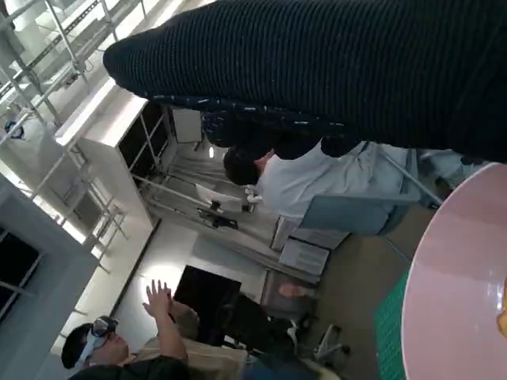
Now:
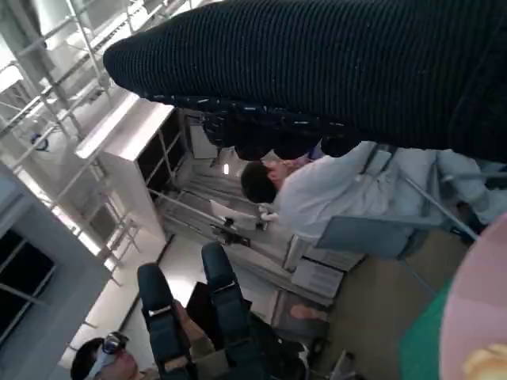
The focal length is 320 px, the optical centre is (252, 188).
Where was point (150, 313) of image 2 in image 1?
moved
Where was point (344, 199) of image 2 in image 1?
[325, 179]
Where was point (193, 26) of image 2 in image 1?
on the gripper
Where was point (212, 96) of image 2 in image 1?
on the gripper
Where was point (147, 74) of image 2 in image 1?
on the gripper
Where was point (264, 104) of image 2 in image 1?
on the gripper
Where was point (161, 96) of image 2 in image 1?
on the gripper
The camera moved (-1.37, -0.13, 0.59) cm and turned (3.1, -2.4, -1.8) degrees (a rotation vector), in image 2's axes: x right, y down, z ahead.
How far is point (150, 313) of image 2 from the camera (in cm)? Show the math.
Match in image 1: it moved, so can't triangulate
Estimated depth ≈ 16.6 cm
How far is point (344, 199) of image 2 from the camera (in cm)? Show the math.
Match in image 1: (325, 179)
Lens distortion: small
With the camera's turn undone = (325, 179) rotated by (-3.1, 2.4, 1.8) degrees = (339, 199)
Parallax in x = 339 - 344 = -5 px, too small to triangulate
Estimated depth ≈ 116.8 cm
